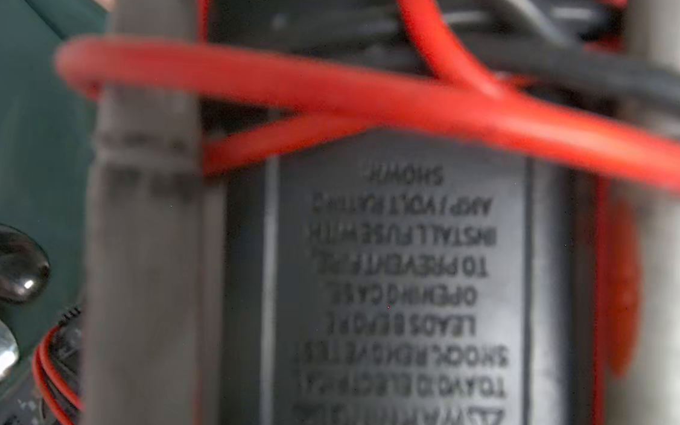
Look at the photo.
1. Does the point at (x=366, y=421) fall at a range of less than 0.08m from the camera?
yes
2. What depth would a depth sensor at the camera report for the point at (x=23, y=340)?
0.251m
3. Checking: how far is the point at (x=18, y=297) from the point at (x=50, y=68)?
0.130m
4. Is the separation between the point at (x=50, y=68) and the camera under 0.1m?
no
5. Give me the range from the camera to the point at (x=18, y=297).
0.255m
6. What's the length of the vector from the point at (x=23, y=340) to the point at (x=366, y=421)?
0.264m
